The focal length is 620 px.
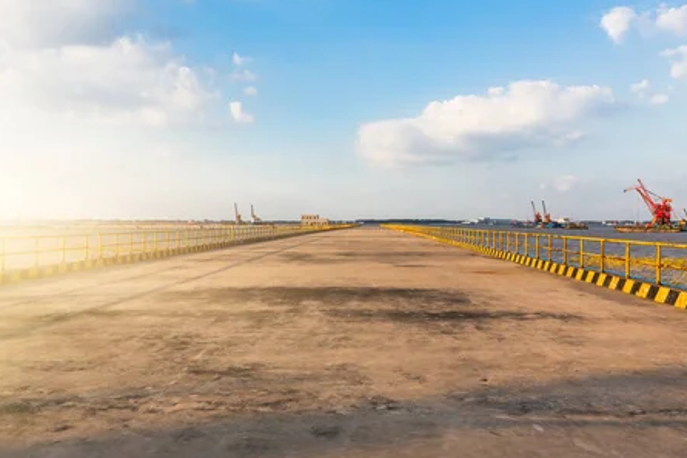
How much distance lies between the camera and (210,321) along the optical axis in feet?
35.8

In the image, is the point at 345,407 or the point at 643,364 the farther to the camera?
the point at 643,364

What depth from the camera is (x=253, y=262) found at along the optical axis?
89.0ft

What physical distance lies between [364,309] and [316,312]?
104 centimetres

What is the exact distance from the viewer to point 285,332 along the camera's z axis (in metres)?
9.81

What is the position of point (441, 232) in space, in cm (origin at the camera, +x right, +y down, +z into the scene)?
(1012, 35, 6351)

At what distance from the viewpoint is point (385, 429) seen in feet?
16.4

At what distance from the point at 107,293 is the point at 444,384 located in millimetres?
11329

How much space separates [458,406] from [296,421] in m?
1.51

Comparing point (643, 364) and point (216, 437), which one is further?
point (643, 364)

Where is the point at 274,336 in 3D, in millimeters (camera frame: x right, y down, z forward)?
(-1034, 1639, 9402)

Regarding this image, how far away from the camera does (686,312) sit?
40.5 feet

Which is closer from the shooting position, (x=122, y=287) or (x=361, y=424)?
(x=361, y=424)

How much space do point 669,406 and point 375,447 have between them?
300 cm

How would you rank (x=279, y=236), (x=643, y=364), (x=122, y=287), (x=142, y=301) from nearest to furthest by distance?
(x=643, y=364), (x=142, y=301), (x=122, y=287), (x=279, y=236)

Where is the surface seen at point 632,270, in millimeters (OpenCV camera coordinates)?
(18487, 2680, 38875)

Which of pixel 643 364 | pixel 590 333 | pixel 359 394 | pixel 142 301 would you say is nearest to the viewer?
pixel 359 394

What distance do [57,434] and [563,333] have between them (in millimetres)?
7386

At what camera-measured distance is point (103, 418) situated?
212 inches

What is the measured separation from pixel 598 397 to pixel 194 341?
5578mm

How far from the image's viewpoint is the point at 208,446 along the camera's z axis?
4.67m

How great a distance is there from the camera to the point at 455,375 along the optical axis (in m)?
6.86

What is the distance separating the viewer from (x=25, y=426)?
206 inches
